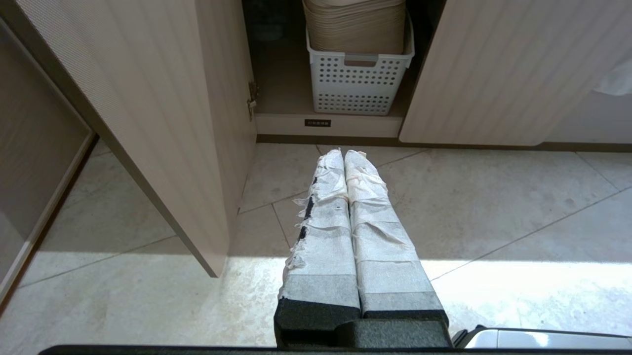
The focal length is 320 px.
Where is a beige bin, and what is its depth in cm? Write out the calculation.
Position in the image: (354, 26)
Edge pixels: (307, 27), (404, 27)
Size in pixels = 404 − 307 = 97 px
True size ≈ 23.3 cm
Distance from the camera = focal length × true size / size in pixels = 320 × 23.3 / 97 = 76.9 cm
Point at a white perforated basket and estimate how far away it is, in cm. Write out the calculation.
Position in the image: (356, 79)
Edge pixels: (311, 76), (409, 65)
Size in pixels = √((409 − 311)² + (76 − 65)²) = 99 px
True size ≈ 24.2 cm
Distance from the camera = focal length × true size / size in pixels = 320 × 24.2 / 99 = 78.2 cm
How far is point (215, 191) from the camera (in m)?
0.59
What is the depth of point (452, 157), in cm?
94.9
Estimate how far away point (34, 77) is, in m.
0.74
